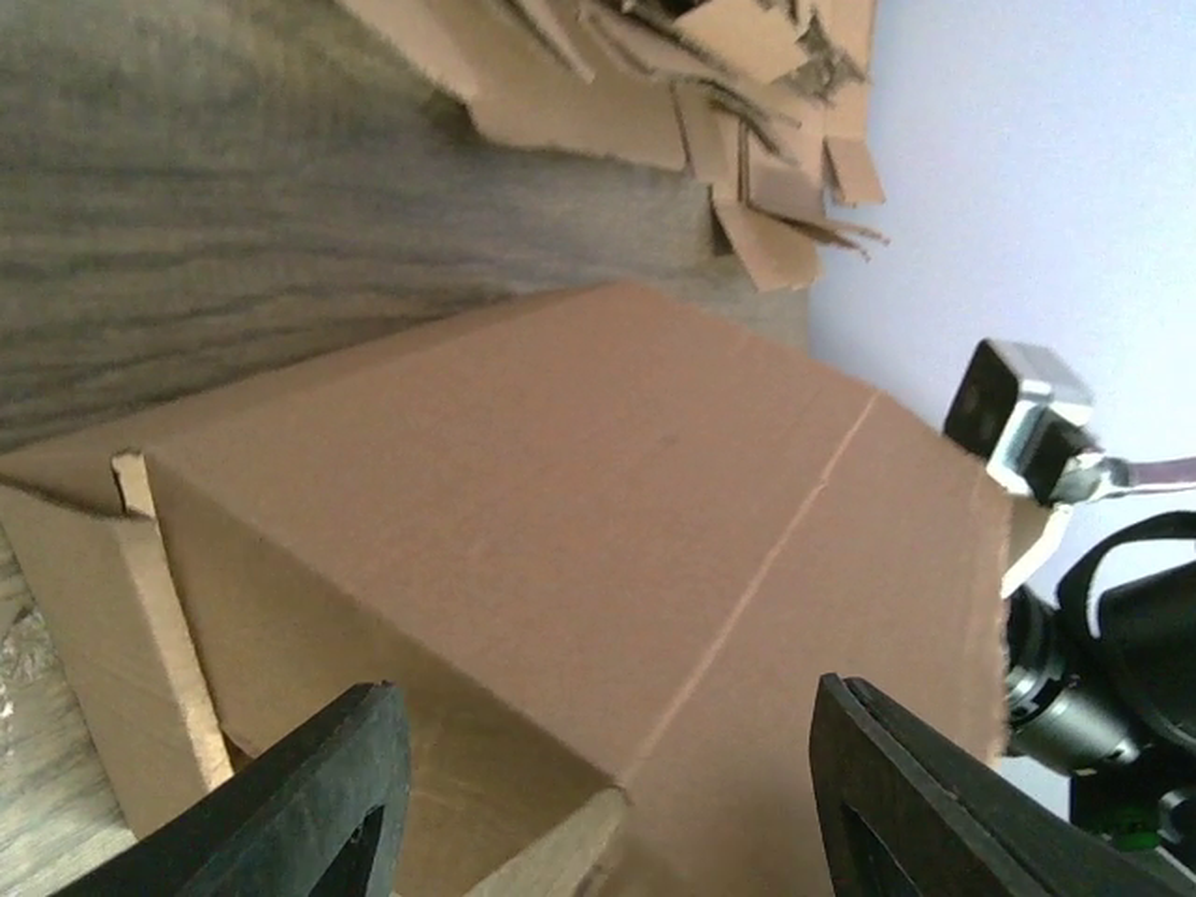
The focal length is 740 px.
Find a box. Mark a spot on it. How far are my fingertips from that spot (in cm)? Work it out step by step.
Where the fingertips would meet: at (610, 721), depth ≈ 9.5 cm
Box: at (595, 518), depth ≈ 13.3 cm
Ahead = object depth − fingertip depth = 13.3 − 9.5 = 3.8 cm
Right of the fingertips ≈ -0.2 cm
Down from the fingertips ≈ -2.3 cm
Straight-line distance = √(ahead² + right² + down²) = √(3.8² + (-0.2)² + (-2.3)²) = 4.4 cm
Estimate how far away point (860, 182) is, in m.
0.62
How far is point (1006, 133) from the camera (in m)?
0.60
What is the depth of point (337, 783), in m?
0.07
